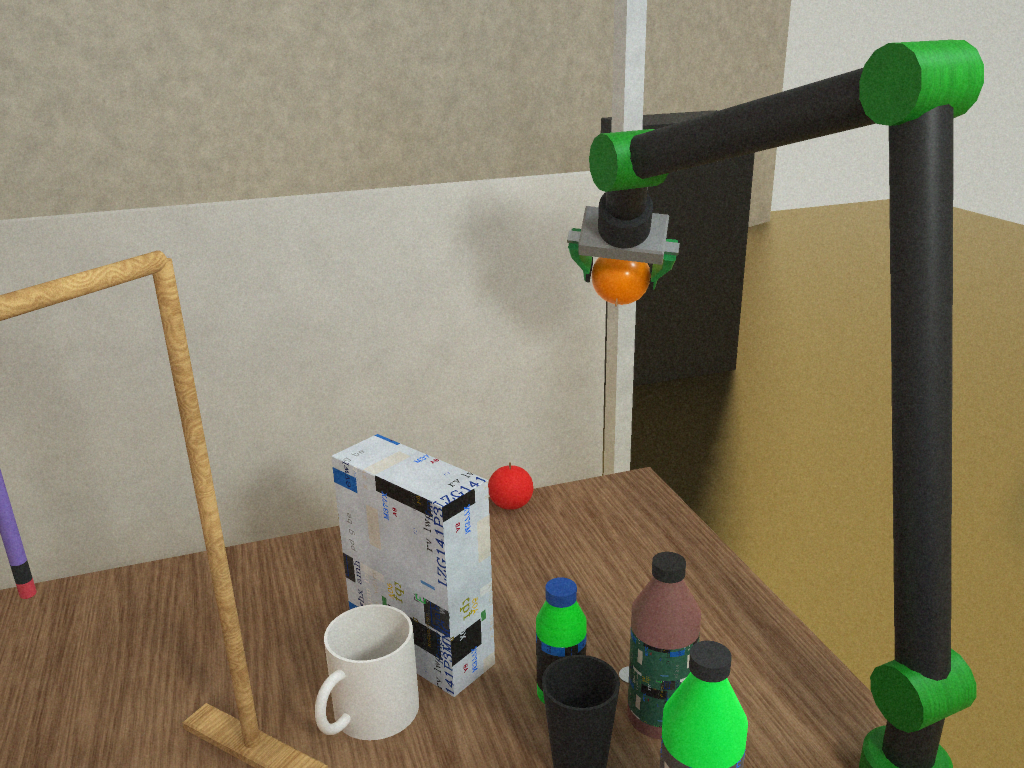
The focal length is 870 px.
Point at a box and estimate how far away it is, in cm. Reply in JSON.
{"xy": [420, 552], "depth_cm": 83.6}
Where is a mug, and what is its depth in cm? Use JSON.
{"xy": [373, 684], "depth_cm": 80.6}
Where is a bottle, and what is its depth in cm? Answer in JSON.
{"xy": [704, 715], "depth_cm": 63.5}
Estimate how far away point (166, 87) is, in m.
3.08
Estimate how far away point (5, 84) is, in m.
2.76
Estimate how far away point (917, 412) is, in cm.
65.8
